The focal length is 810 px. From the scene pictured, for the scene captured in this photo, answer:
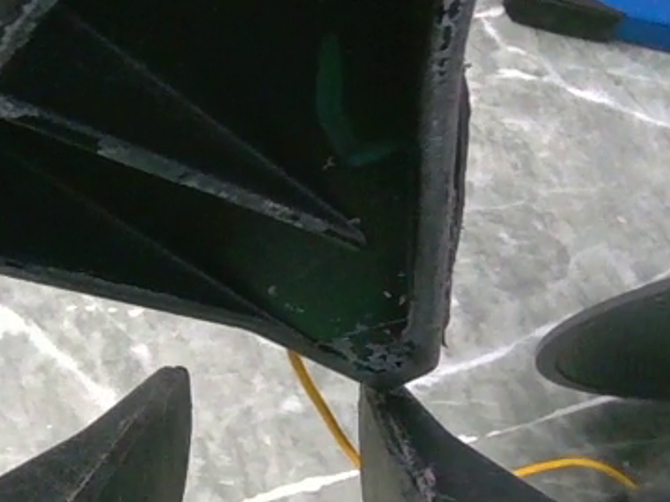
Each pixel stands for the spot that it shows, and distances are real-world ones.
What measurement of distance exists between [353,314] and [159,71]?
4.5 centimetres

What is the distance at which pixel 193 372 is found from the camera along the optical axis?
375 millimetres

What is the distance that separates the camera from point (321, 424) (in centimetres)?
37.0

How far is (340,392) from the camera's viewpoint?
1.236 ft

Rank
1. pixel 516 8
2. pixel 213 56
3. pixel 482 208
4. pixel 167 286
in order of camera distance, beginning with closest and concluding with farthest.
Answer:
pixel 213 56 < pixel 167 286 < pixel 482 208 < pixel 516 8

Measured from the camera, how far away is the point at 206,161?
0.087 m

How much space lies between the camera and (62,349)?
0.374 meters

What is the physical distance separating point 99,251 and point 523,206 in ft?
1.142

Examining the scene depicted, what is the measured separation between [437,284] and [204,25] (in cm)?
4.6

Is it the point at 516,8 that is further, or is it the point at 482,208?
the point at 516,8

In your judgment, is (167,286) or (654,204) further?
(654,204)

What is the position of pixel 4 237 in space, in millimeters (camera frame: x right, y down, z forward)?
(-37, -1, 89)

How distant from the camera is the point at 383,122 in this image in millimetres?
88

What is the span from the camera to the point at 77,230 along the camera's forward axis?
0.313 feet

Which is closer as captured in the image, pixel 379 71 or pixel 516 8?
pixel 379 71

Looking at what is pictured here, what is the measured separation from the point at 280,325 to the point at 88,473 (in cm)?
3.5

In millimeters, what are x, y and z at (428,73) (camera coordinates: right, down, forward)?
(8, -16, 73)

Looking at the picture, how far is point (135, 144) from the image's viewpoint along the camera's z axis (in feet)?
0.268

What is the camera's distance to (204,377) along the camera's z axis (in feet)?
1.229

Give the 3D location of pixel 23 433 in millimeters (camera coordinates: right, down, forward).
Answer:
(-142, 83, 358)

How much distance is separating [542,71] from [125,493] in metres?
0.408

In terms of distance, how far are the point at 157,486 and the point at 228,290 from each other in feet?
0.095

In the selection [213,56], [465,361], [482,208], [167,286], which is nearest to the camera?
[213,56]
